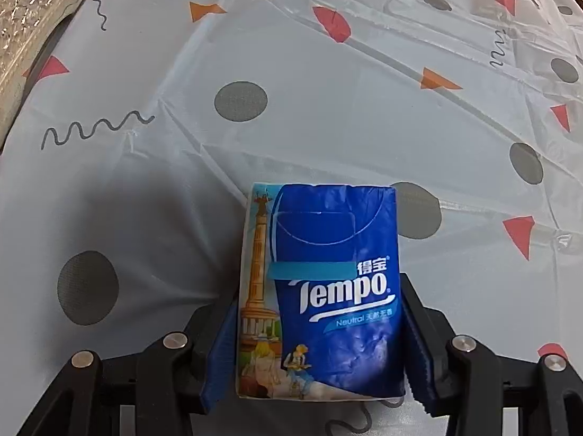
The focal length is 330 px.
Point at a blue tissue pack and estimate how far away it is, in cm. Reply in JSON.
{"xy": [319, 302], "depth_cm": 9.4}
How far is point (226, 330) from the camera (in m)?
0.085
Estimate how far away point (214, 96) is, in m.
0.158
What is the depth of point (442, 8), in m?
0.241
